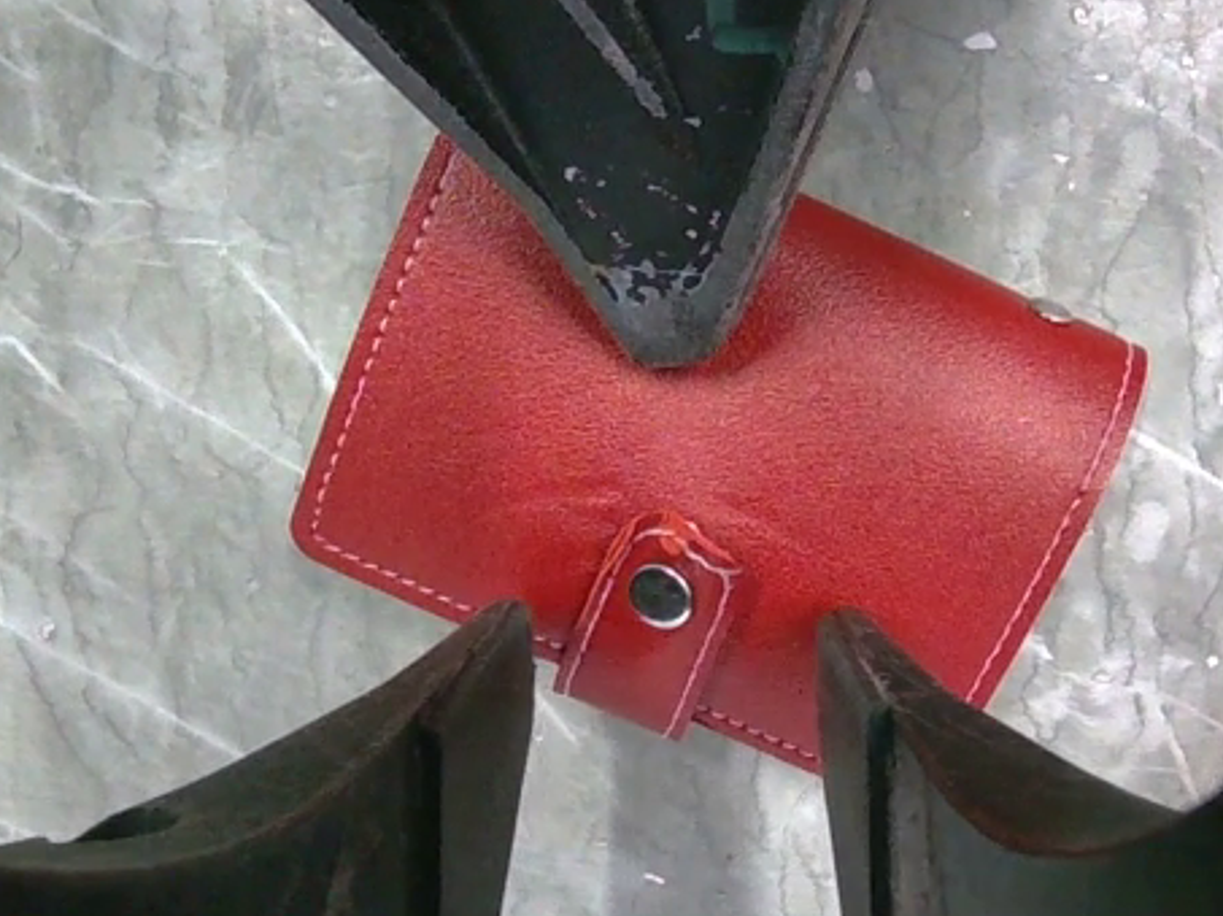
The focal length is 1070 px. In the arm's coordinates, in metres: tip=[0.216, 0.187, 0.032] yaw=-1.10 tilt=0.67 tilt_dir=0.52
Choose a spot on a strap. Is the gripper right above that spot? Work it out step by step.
Strap: at (660, 598)
Where the gripper would land: (693, 606)
Gap right in the picture ≈ -0.005 m
Gap up in the picture ≈ 0.001 m
Picture right, in the arm's axes = (cos(yaw), sin(yaw)) = (cos(-1.10), sin(-1.10)) = (0.454, -0.891)
Picture up, in the arm's axes = (-sin(yaw), cos(yaw)) = (0.891, 0.454)
Move = gap right × picture right + gap up × picture up = -0.005 × (0.454, -0.891) + 0.001 × (0.891, 0.454) = (-0.001, 0.005) m
Goal = tip + move = (0.216, 0.187) + (-0.001, 0.005) = (0.215, 0.192) m
Length of the move = √((-0.001)² + 0.005²) = 0.005 m
Lined up (within 0.02 m)? 0.005 < 0.02, so yes
